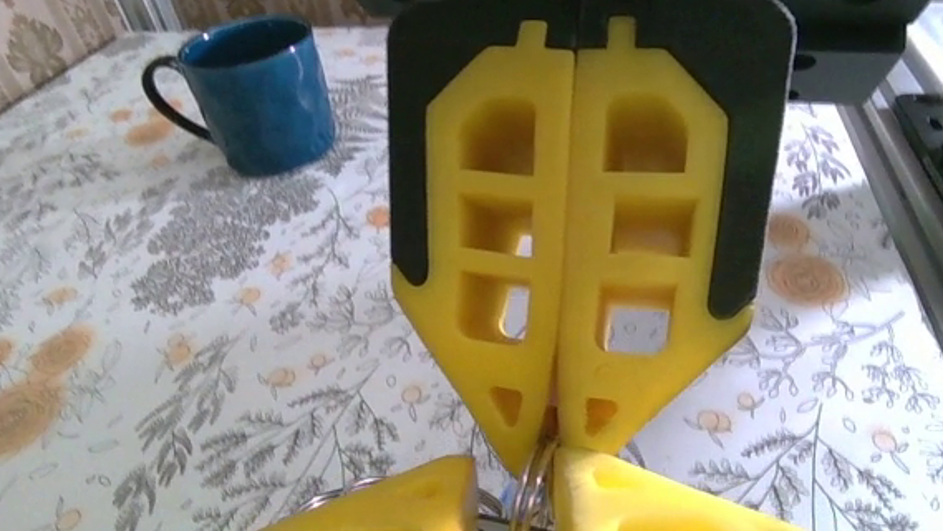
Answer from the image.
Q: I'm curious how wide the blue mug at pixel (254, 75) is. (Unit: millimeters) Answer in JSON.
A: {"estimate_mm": 114}
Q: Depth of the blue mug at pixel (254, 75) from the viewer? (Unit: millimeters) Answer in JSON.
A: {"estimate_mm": 400}
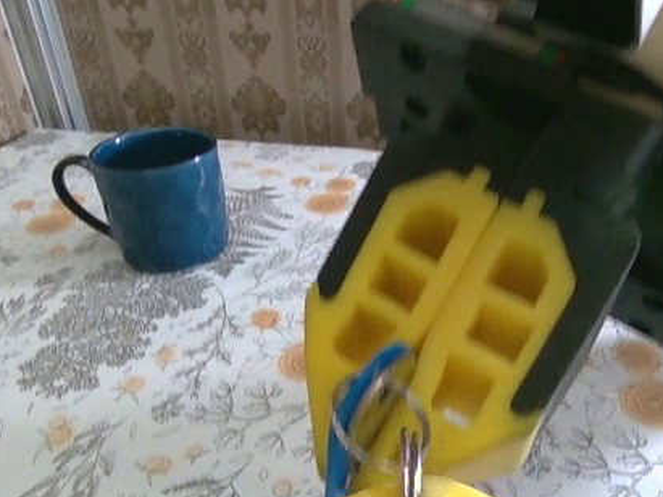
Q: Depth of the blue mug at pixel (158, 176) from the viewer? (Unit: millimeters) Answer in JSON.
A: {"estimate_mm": 419}
